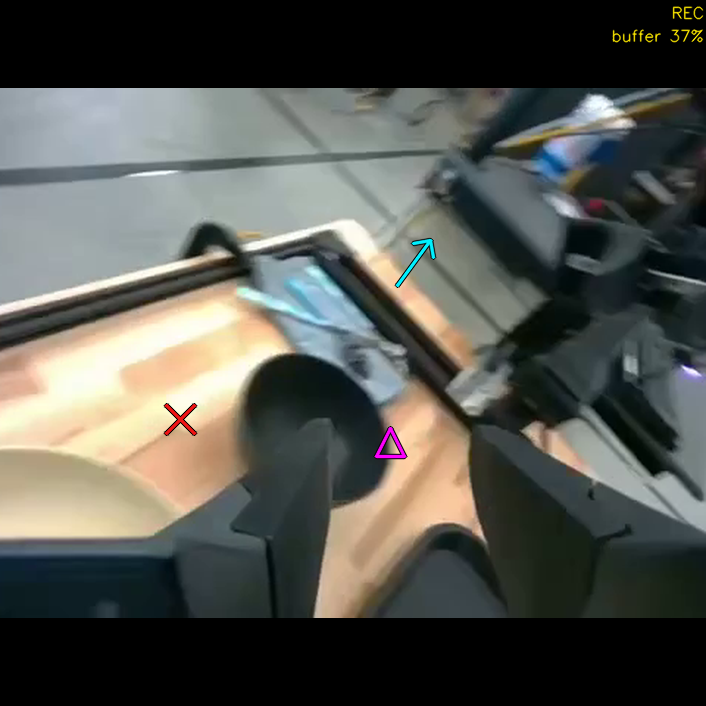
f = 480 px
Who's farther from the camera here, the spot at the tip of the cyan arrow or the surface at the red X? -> I'd go with the spot at the tip of the cyan arrow.
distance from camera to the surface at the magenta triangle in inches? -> It's about 18.4 in away.
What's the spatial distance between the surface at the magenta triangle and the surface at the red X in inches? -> Best guess: 7.8 in.
